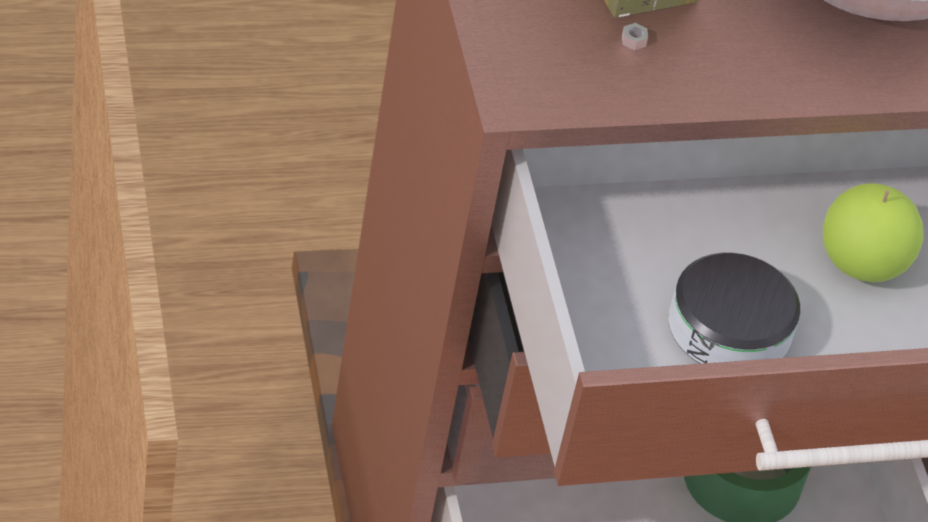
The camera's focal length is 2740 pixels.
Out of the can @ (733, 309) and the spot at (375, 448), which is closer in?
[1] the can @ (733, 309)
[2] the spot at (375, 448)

1

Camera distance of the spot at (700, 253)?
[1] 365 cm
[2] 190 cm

2

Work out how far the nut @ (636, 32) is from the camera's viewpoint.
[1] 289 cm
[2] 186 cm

2

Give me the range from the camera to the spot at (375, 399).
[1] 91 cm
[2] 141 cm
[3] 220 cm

3

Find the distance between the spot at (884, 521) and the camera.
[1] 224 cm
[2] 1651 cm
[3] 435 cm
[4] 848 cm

1

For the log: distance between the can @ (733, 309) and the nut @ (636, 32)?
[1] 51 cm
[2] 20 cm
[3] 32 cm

2

